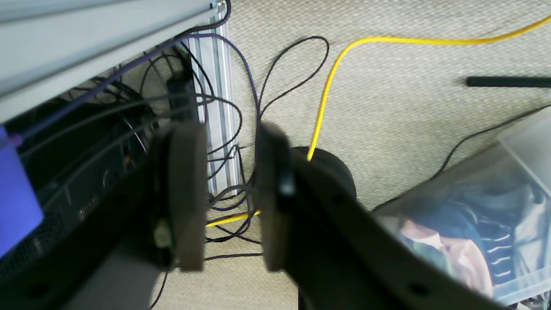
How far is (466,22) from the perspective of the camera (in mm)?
551

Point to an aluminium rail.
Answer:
(11, 31)

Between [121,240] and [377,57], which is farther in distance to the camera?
[377,57]

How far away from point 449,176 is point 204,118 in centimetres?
44.6

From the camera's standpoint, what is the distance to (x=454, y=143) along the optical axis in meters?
0.641

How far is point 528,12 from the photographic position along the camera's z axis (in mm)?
542

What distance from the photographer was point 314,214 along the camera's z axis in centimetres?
8.3

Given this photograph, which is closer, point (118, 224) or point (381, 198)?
point (118, 224)

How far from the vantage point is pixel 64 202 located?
1.422 ft

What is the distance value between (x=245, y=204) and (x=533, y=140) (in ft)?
1.613

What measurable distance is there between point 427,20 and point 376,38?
72 mm

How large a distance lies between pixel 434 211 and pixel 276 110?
32.7cm

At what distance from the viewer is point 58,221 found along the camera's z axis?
420mm

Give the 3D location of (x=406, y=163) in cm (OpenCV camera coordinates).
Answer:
(23.1, 1.6, 66.4)

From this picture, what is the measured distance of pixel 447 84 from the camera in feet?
1.948

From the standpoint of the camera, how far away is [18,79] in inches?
6.17

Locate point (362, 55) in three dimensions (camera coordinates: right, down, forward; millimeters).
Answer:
(132, -156, 578)

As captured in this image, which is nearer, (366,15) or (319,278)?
(319,278)
